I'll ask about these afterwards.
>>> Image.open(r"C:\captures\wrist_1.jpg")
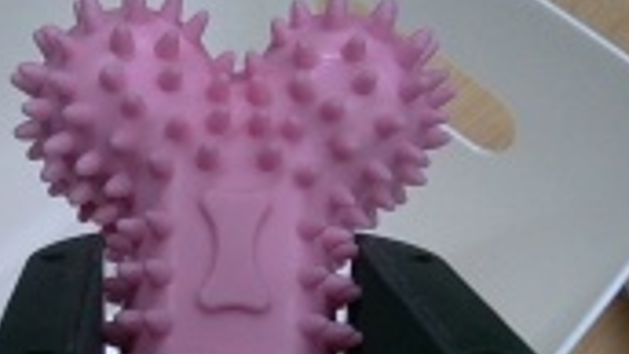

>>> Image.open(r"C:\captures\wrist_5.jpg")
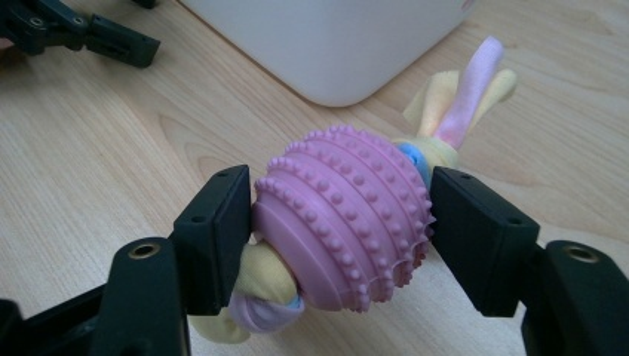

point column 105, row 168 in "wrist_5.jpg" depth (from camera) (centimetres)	19.4
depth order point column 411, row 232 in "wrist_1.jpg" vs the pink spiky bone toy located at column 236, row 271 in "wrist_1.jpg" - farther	point column 411, row 232 in "wrist_1.jpg"
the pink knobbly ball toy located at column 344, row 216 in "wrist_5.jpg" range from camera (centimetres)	8.0
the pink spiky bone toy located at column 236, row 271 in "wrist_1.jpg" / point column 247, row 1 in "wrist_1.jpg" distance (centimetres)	23.8
